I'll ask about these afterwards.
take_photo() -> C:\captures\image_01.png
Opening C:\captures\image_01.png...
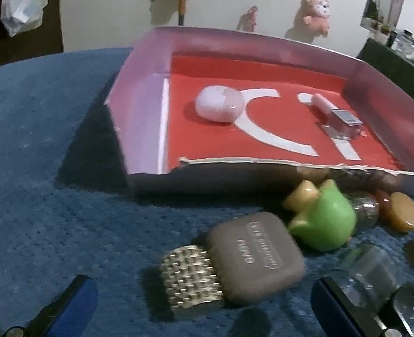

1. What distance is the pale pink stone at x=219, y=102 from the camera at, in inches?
9.4
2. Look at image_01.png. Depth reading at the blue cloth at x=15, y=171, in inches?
6.9
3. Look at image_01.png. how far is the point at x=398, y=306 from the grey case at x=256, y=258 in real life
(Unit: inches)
3.8
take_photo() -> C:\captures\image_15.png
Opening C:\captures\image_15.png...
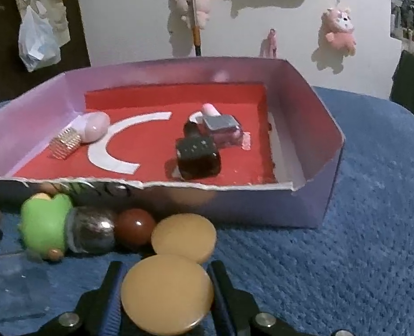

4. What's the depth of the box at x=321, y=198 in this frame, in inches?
6.3
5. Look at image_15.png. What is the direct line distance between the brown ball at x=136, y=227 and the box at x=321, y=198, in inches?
4.5
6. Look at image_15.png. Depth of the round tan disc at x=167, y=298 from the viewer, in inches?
3.8
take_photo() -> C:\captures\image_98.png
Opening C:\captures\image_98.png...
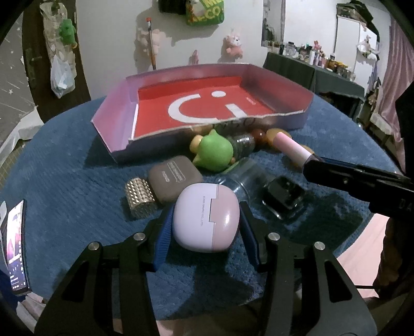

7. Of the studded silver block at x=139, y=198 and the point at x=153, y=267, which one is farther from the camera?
studded silver block at x=139, y=198
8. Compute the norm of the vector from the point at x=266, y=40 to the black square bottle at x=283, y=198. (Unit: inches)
71.9
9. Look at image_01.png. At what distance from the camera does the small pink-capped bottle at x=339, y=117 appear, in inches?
10.2
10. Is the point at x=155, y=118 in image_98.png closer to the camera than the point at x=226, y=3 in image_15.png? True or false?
true
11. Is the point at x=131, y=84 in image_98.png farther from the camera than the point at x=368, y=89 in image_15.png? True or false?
false
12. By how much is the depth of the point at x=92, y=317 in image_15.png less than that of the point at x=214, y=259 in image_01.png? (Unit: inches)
2.3
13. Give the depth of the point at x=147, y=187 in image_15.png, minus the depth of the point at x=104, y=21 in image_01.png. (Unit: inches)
-41.9
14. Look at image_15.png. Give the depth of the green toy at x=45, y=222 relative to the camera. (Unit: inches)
5.8
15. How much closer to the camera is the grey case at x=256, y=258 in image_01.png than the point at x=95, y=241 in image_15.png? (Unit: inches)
1.1
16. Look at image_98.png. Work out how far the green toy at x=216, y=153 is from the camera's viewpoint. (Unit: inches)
6.4
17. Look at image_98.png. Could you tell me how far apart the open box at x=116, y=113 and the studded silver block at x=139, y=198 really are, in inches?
6.7
